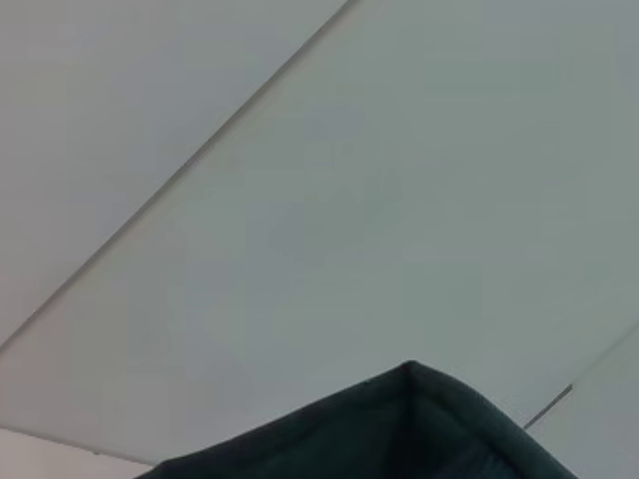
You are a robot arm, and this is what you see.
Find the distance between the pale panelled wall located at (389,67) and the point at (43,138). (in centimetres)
13.3 centimetres

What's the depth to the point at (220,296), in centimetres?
48.6 centimetres

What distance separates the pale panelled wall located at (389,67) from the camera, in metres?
0.438 metres

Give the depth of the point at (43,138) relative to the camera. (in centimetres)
38.7 centimetres

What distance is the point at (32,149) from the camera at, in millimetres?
387 millimetres

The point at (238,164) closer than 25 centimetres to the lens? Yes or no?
no

